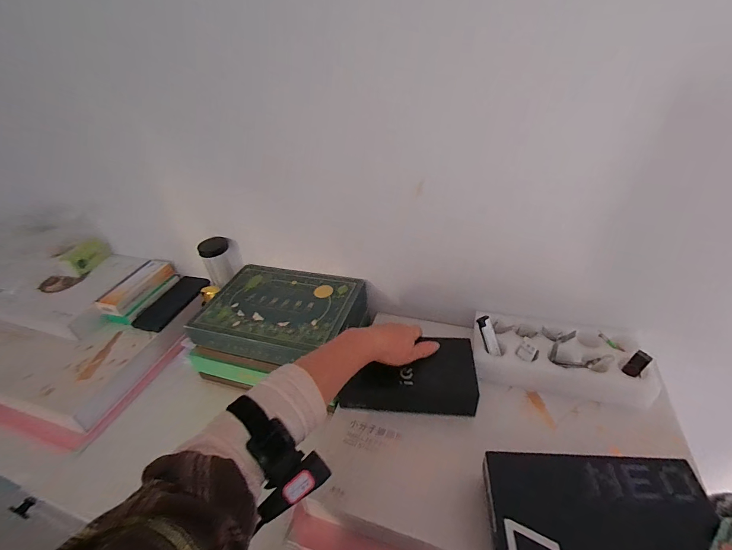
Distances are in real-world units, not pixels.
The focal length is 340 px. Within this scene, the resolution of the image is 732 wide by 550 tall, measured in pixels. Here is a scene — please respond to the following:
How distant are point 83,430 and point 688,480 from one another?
0.755m

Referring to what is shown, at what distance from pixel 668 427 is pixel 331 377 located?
40.2 cm

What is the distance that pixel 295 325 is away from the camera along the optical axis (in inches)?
20.04

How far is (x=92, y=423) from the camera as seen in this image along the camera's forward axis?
0.532 metres

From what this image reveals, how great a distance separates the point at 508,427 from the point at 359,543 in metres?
0.227

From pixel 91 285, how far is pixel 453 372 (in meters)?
0.729

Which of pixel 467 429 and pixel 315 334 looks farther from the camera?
pixel 315 334

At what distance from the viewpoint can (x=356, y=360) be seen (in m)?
0.398

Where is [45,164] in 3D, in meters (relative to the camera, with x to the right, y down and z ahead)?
(-0.520, -0.179, 0.558)

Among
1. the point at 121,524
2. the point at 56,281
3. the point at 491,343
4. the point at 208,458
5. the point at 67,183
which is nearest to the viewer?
the point at 121,524

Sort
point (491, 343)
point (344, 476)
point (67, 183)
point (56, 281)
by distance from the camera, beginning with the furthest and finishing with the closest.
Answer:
point (56, 281) > point (67, 183) > point (491, 343) > point (344, 476)

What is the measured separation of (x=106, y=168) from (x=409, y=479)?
785mm

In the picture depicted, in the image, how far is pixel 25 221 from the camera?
0.604 metres

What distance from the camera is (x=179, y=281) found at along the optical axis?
73.0cm

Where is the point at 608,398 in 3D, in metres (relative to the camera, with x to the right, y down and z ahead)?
(0.315, 0.161, 0.446)

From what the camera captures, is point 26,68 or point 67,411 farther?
point 67,411

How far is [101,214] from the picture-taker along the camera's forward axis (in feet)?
2.337

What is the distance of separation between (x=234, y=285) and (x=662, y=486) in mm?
601

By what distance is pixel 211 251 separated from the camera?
619 millimetres

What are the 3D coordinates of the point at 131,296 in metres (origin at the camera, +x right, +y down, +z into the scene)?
(-0.450, 0.042, 0.661)

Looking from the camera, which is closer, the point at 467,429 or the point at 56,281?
the point at 467,429

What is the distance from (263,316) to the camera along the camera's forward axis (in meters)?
0.534

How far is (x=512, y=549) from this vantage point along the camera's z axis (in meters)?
0.297
